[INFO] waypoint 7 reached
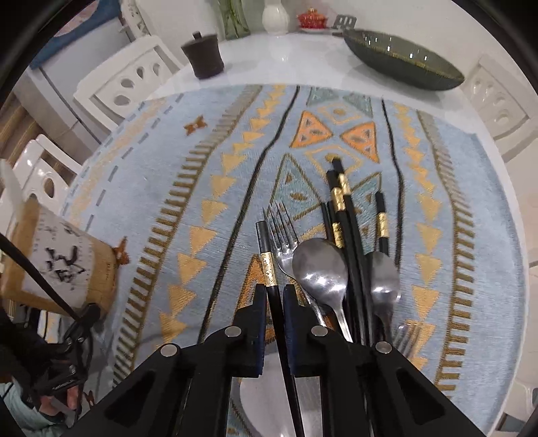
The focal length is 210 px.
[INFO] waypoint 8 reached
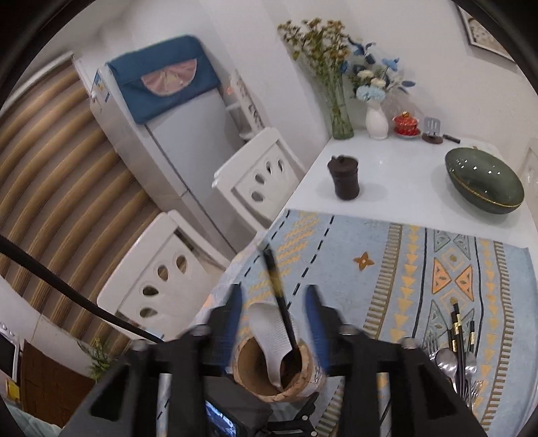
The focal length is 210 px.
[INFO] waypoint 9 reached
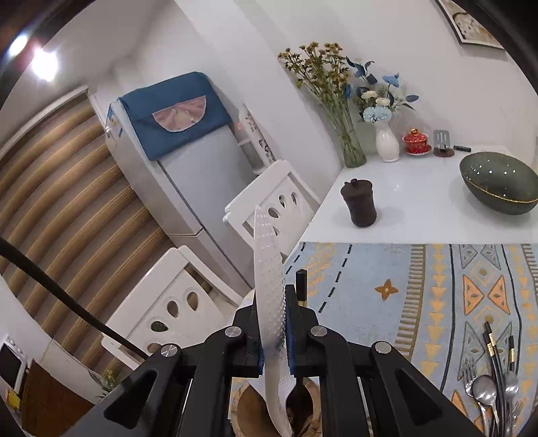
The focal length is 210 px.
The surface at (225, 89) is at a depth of 910 mm.
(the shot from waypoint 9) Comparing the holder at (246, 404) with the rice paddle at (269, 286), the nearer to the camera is the rice paddle.
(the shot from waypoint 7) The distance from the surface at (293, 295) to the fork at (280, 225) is 70 mm.
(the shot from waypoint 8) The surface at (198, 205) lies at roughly 1015 mm from the camera.
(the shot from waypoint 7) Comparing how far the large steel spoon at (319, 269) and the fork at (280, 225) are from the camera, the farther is the fork.
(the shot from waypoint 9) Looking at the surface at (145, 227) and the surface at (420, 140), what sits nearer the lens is the surface at (420, 140).
